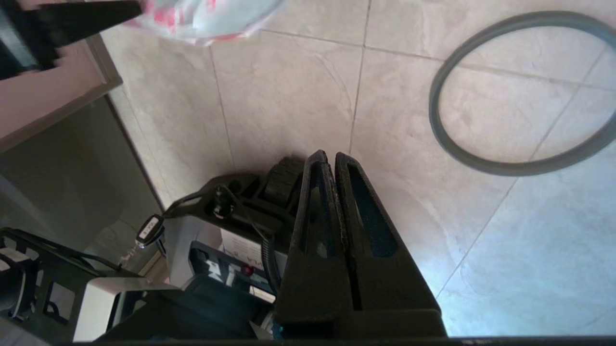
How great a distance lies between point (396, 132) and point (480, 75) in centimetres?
16.2

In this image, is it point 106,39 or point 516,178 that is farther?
point 106,39

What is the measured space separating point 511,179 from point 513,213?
3.34 inches

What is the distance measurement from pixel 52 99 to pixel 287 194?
1.788 ft

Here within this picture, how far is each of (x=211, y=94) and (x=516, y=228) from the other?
68.9cm

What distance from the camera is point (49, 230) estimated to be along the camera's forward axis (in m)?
0.809

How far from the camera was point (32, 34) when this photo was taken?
222 millimetres

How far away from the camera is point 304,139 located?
65.9cm

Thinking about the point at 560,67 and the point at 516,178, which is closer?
the point at 560,67

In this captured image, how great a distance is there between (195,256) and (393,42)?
599mm

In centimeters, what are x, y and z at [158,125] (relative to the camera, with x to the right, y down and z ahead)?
(-41.1, -13.3, 84.7)

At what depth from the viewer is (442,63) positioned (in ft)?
1.503

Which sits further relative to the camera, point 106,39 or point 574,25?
point 106,39

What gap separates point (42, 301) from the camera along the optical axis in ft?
1.756

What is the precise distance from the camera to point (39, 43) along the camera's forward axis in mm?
228

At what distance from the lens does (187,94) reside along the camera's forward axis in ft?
2.358

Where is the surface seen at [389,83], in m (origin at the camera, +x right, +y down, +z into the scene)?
(0.132, -0.149, 0.508)

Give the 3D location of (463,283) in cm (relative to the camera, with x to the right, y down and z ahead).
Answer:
(39.2, 27.8, 78.1)

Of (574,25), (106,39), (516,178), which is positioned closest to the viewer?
(574,25)

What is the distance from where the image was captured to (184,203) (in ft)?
2.124

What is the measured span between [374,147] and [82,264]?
56.1 cm

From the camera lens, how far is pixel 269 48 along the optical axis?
551mm

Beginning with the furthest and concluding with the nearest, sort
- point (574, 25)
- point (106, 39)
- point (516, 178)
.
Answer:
1. point (106, 39)
2. point (516, 178)
3. point (574, 25)
